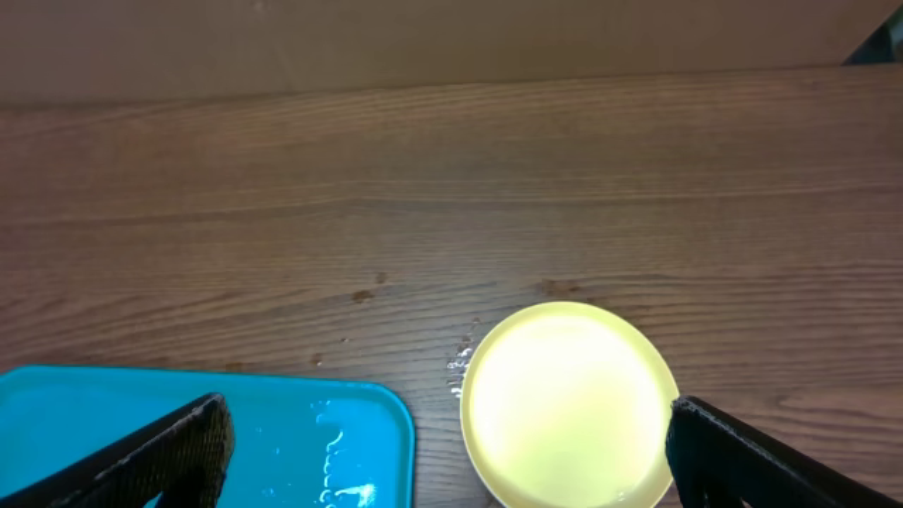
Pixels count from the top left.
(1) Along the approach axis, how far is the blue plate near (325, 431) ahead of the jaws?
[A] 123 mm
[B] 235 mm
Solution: [B] 235 mm
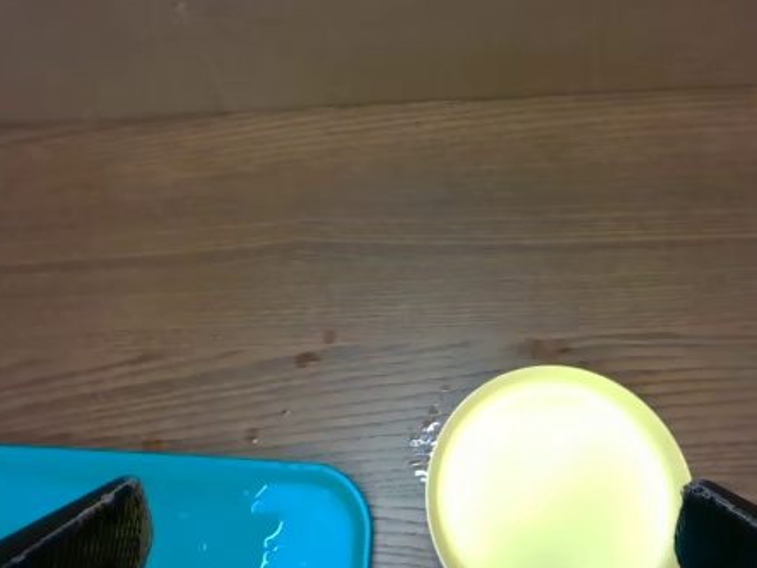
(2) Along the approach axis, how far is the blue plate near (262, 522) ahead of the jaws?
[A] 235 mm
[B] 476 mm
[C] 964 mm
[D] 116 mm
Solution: [A] 235 mm
